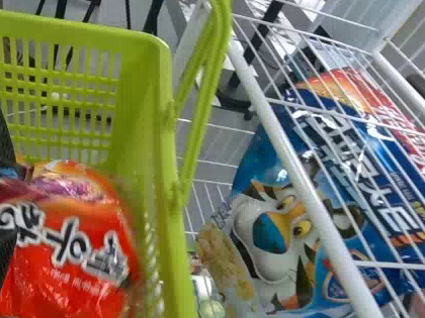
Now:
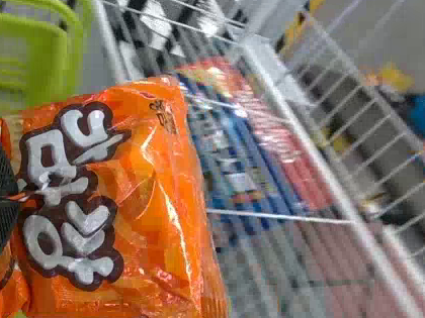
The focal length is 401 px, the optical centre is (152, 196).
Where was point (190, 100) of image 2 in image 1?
[318, 118]
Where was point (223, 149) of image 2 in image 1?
[369, 178]
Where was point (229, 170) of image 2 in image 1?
[381, 203]
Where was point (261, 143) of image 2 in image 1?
[421, 170]
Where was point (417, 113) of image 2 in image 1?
out of view
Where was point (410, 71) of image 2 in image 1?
out of view
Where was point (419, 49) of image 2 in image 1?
out of view
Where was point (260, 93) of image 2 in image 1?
[406, 107]
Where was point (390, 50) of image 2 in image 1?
out of view
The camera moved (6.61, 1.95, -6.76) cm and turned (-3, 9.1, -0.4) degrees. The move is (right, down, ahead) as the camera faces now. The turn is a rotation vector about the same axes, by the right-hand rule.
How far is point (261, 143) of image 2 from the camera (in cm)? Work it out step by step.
Match in image 1: (421, 170)
Lens distortion: small
Corrected for the turn = (421, 170) rotated by (3, -9.1, 0.4) degrees = (338, 153)
Disparity in x = 338 - 261 = 77 px
Pixels from centre = 338 - 152 = 186 px
Depth = (focal length * move right - pixels from centre * move ahead) / disparity = (401 * 6.61 - 186 * (-6.76)) / 77 = (2650.61 - (-1257.36)) / 77 = 3907.97 / 77 = 50.8 cm
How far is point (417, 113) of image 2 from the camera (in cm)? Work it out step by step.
Match in image 1: out of view, so can't triangulate
Depth by eye: about 135.3 cm
